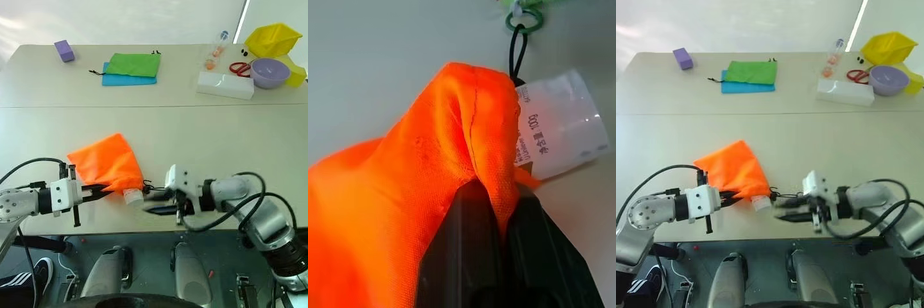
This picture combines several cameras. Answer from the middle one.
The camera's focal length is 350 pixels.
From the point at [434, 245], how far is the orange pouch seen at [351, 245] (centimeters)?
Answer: 5.7 cm
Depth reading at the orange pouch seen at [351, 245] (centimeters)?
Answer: 11.5 cm
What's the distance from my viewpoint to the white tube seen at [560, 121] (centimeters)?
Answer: 13.9 cm
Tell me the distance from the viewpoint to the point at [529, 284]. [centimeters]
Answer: 6.1 cm
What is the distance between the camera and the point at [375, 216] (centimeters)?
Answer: 10.8 cm
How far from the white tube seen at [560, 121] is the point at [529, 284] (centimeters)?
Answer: 9.0 cm
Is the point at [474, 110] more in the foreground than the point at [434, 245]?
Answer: No
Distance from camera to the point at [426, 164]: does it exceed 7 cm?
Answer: Yes
